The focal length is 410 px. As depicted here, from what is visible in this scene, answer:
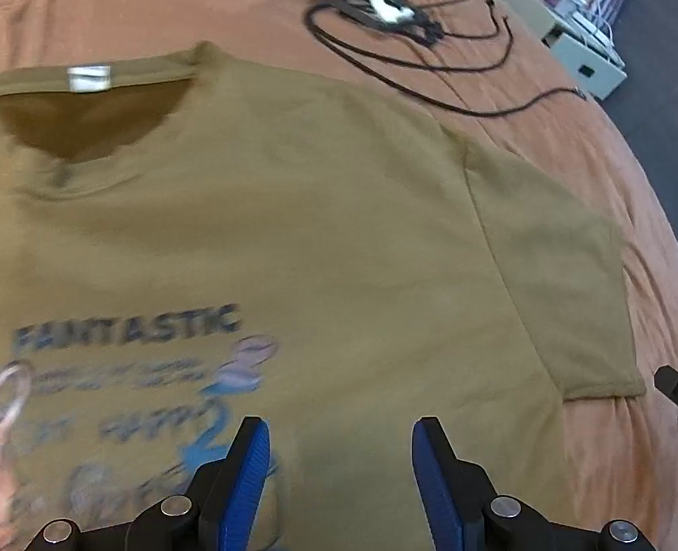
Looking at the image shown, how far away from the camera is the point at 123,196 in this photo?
0.20 metres

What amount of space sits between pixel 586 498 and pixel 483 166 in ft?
0.80

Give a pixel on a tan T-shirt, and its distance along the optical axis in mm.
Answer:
[266,204], 221 mm

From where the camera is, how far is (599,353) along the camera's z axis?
0.828 ft

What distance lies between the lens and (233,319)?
0.19 m

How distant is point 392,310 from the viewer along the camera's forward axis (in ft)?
0.69

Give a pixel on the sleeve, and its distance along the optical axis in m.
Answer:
[554, 271], 0.267 m

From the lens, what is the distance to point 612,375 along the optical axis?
9.79 inches

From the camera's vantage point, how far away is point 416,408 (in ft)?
0.62

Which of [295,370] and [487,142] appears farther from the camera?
[487,142]

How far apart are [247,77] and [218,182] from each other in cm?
9.0

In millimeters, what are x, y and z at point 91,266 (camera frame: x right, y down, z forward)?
(-121, -7, 176)

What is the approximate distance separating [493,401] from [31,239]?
10.22 inches

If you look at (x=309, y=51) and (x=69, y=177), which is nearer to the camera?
(x=69, y=177)

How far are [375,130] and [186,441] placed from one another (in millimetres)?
222

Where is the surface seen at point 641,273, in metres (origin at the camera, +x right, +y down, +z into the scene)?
(0.292, -0.011, 0.321)

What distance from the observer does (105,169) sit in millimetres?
199

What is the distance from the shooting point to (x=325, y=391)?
181 millimetres

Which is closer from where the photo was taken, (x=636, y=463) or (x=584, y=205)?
(x=636, y=463)
